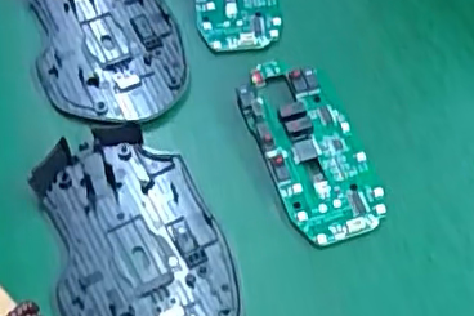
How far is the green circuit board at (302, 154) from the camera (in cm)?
36.1
